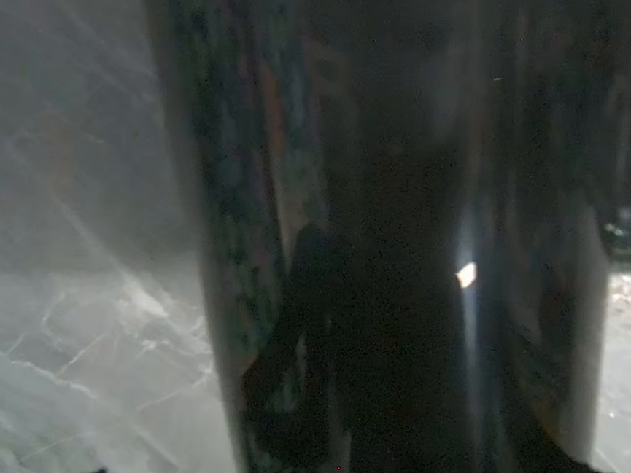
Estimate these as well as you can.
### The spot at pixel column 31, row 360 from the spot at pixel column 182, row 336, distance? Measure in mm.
Around 55 mm.

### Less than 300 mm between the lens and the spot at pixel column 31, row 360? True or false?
True

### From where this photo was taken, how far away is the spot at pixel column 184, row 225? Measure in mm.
Roughly 144 mm.

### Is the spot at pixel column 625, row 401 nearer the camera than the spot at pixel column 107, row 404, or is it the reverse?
the spot at pixel column 625, row 401

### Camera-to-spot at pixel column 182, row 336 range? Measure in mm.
156 mm from the camera.

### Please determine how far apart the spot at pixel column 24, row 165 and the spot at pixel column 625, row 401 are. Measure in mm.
They're about 183 mm apart.

